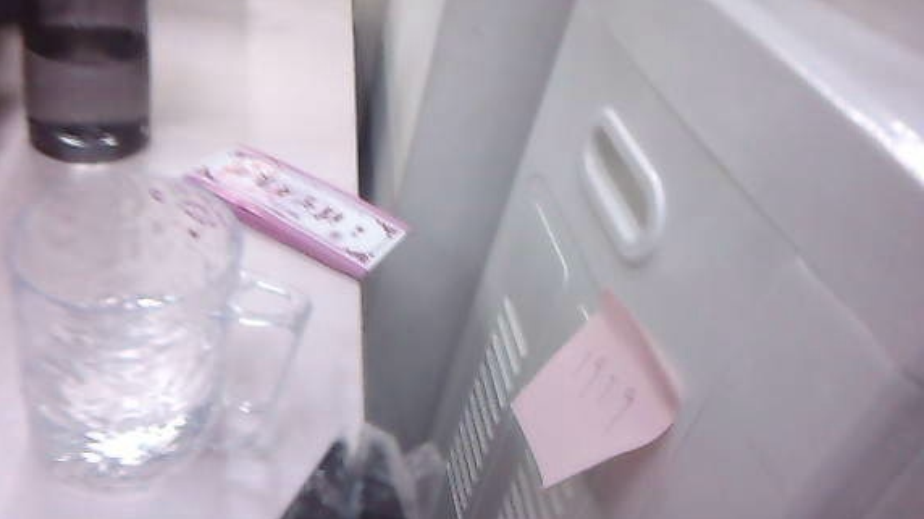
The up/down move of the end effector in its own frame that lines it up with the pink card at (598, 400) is 6.1 inches down.
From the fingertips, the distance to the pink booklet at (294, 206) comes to 13.9 inches.
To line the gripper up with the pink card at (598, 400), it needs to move 3.2 inches right.
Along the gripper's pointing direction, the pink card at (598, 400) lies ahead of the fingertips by 6.3 inches.
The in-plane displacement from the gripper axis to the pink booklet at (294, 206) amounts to 2.7 inches left and 6.1 inches down.
